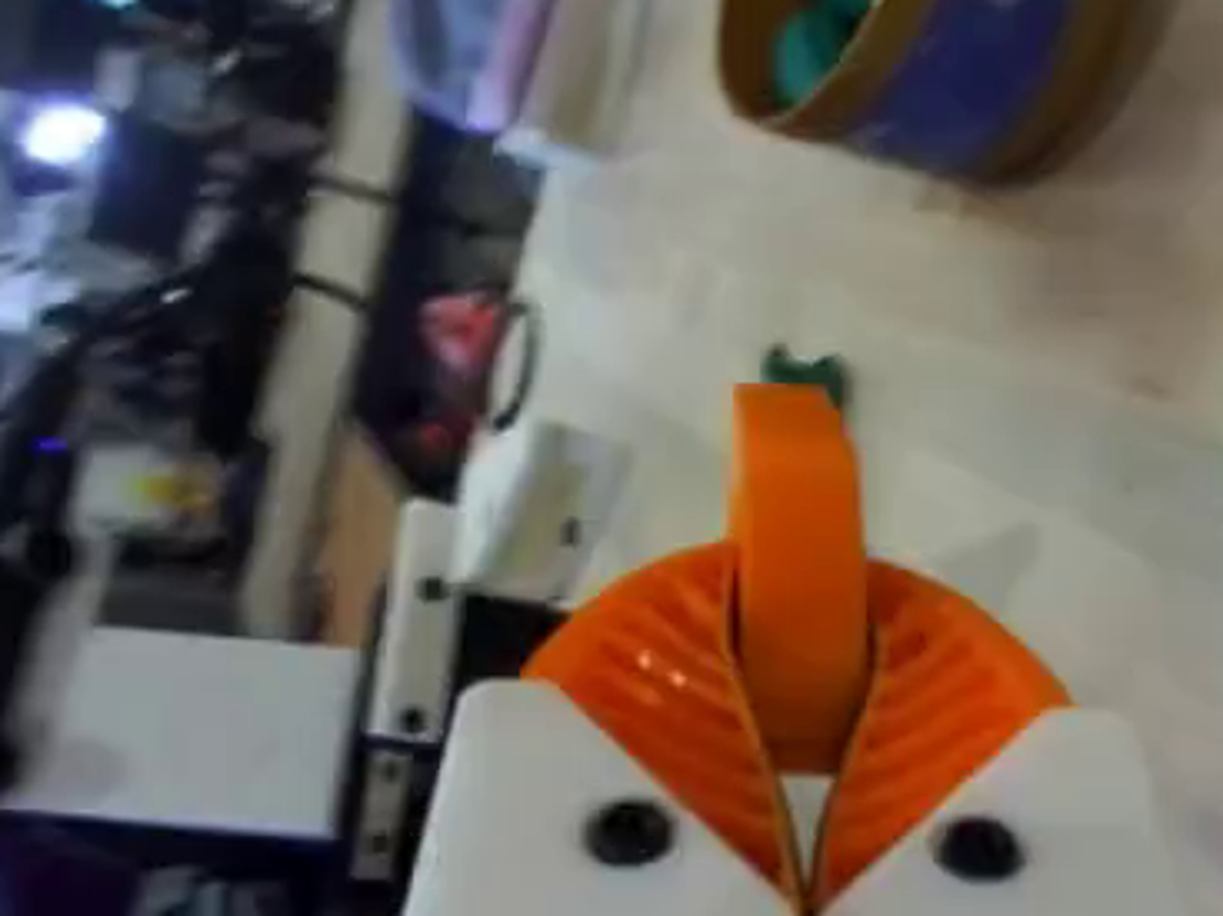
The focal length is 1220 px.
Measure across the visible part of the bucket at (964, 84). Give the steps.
Real size ≈ 14.9 cm
Edges: (721, 56), (1114, 56)
Size in the image = 1114 − 721 = 393 px
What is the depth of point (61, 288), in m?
5.41
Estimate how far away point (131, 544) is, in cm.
322.3
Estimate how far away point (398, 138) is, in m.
2.17
